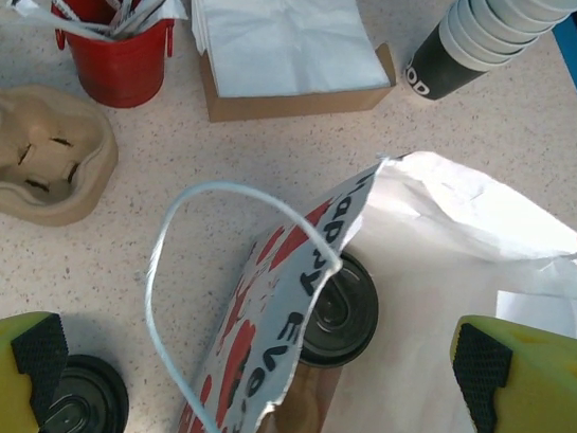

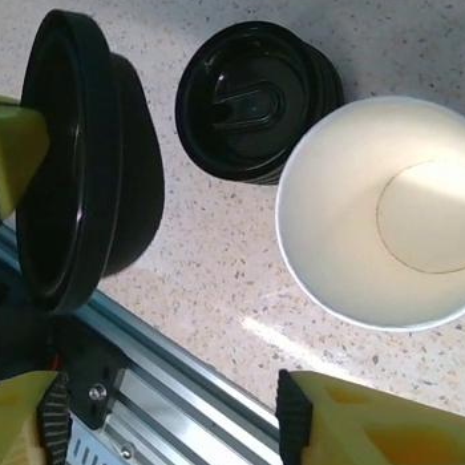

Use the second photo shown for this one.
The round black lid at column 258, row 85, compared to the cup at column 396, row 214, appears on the left side in the image.
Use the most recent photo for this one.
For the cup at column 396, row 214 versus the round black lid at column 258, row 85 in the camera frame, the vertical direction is down.
